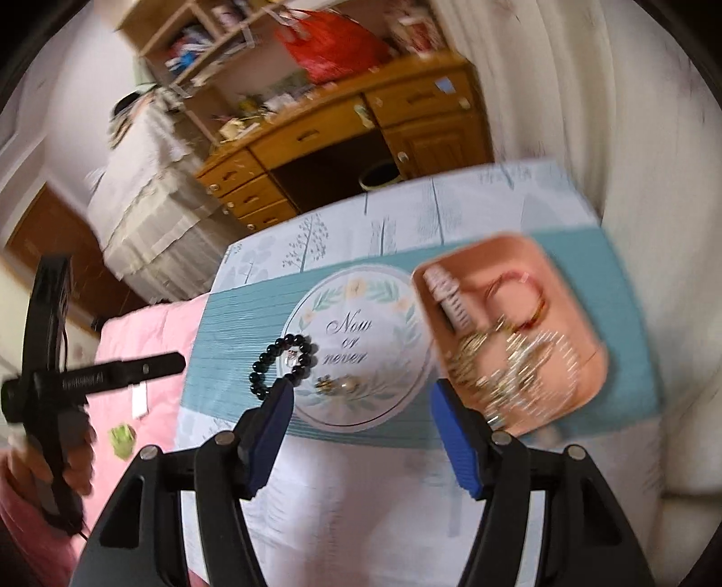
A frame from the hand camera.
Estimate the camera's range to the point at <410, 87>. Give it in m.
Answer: Depth: 0.628 m.
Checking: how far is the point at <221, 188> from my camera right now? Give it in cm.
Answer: I'd say 106.3 cm.
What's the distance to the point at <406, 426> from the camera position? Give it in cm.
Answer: 24.1 cm.
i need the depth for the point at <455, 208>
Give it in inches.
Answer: The depth is 13.3 in.
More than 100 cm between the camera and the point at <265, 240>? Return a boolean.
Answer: false
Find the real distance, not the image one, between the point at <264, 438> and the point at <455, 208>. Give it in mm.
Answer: approx 351 mm
